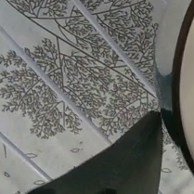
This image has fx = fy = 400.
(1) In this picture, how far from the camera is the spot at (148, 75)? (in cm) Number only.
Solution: 20.6
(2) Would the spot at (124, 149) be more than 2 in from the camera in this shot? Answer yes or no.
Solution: yes
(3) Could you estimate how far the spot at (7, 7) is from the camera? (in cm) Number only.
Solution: 19.5
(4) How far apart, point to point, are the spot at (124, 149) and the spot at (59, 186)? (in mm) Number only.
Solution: 24
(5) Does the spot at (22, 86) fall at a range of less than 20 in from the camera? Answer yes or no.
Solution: yes
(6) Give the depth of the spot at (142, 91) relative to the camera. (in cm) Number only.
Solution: 20.8
